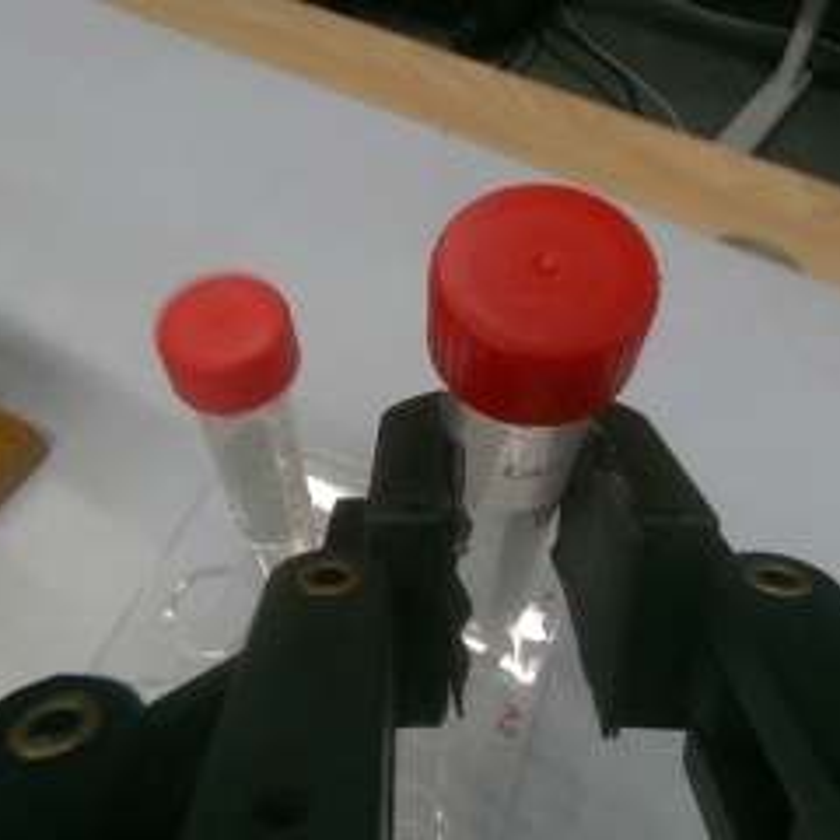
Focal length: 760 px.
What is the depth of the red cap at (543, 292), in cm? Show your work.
Real span ≈ 1.9 cm
Edges: (536, 425), (549, 187)
Apparent span = √((549 − 536)² + (425 − 187)²) = 238 px
Depth = focal length × real span ÷ apparent span = 760 × 1.9 ÷ 238 = 6.1 cm
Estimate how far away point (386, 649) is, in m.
0.06
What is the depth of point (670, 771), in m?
0.20
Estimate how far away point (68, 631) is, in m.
0.22
